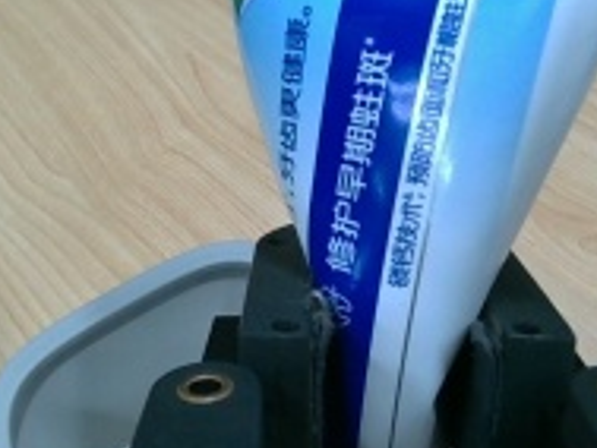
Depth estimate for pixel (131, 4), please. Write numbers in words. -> Forty-one centimetres.
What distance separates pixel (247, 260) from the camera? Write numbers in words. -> Sixteen centimetres.
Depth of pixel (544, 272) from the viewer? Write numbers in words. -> Twenty-eight centimetres.
